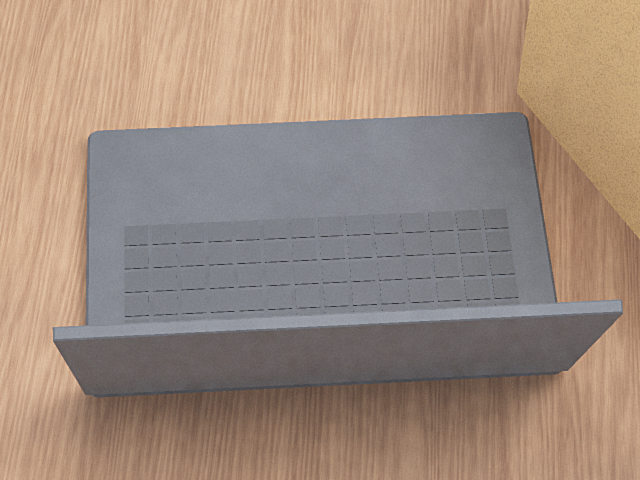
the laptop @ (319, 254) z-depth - 1.27 m
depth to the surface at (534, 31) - 1.30 m
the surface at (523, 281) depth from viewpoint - 1.26 m
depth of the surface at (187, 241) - 1.28 m
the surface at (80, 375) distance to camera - 1.14 m
